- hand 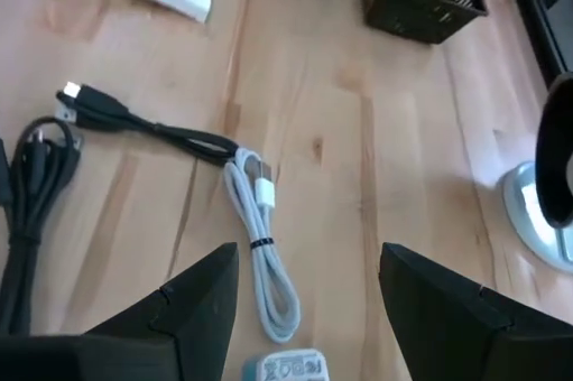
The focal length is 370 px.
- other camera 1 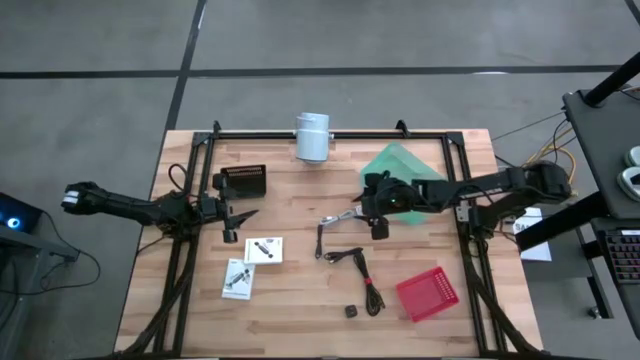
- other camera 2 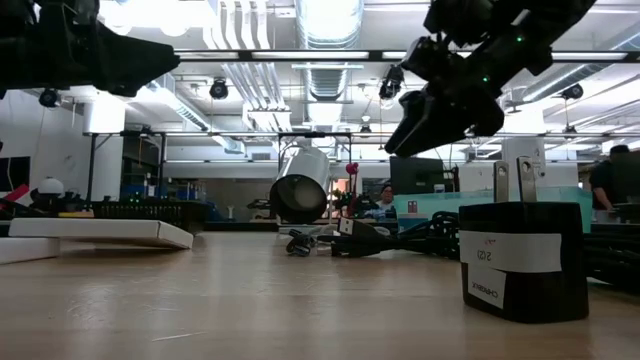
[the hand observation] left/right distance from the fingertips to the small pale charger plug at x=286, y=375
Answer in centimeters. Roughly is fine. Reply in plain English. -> 1 cm to the left to line up with the small pale charger plug at x=286, y=375.
